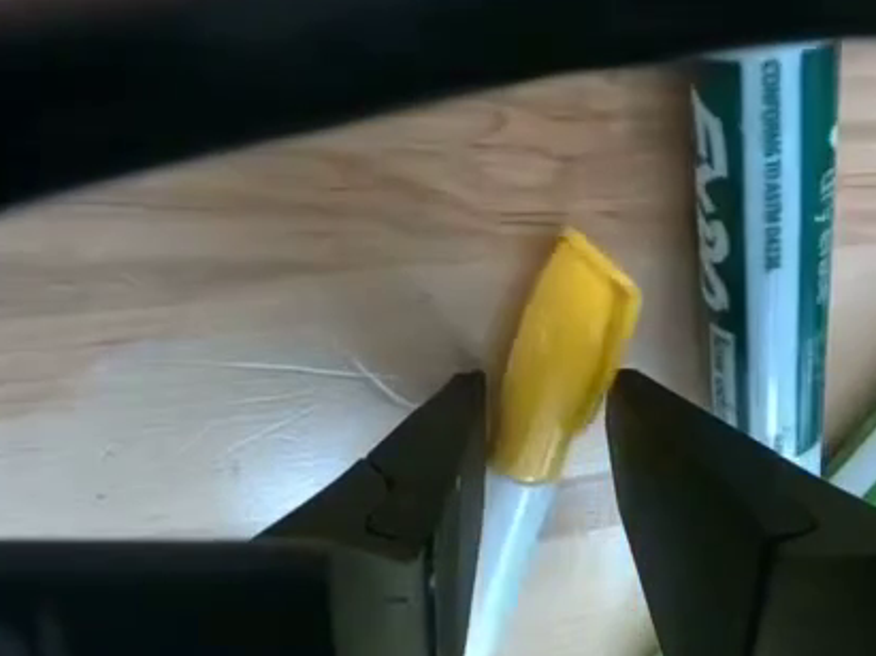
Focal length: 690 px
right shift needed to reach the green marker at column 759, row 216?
Yep.
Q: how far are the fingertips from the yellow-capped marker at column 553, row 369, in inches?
0.5 inches.
